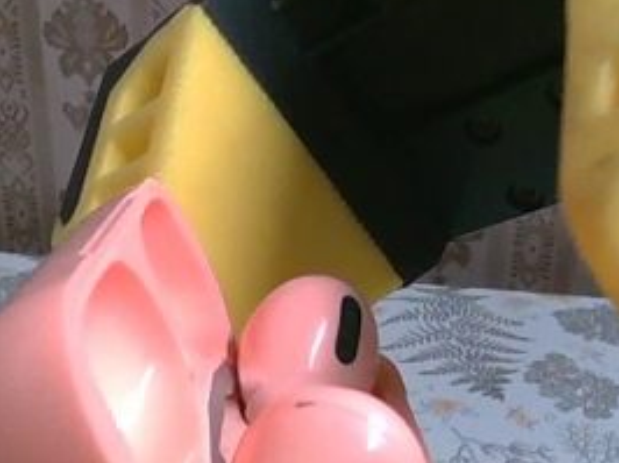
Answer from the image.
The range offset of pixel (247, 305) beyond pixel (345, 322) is 4 centimeters.
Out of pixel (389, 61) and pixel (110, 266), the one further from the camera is pixel (389, 61).
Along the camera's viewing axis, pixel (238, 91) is 14 centimeters out.
